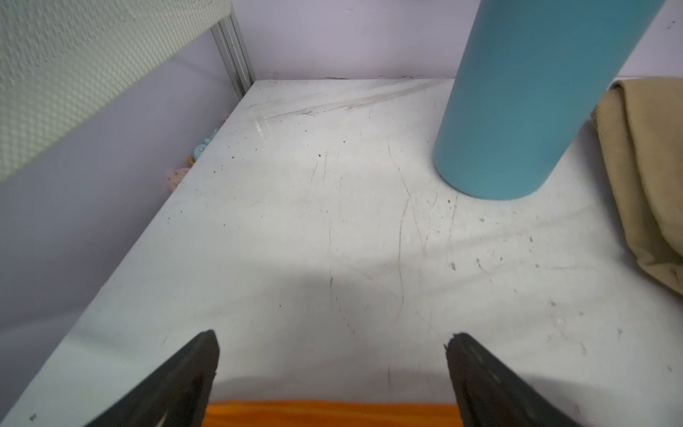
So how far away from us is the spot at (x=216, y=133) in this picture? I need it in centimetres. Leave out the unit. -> 34.9
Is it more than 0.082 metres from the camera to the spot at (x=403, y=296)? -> Yes
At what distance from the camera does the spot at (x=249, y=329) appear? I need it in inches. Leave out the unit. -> 7.0
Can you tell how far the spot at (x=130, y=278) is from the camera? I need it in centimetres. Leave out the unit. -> 21.6
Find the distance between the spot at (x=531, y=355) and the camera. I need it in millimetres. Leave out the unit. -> 149
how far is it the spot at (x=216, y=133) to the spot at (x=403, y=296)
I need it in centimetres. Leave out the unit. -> 32.8
